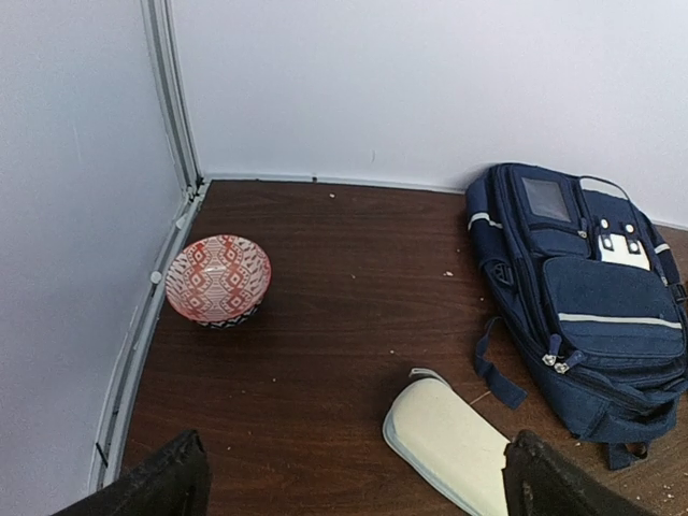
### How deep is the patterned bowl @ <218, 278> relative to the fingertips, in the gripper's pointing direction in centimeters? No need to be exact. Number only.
31

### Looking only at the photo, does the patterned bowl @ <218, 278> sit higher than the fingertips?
yes

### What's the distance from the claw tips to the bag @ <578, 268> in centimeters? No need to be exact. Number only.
44

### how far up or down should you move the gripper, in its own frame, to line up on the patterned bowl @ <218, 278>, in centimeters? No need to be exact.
down by 9

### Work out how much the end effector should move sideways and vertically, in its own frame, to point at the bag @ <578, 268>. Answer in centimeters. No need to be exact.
right by 29 and down by 8

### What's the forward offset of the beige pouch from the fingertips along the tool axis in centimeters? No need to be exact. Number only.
14

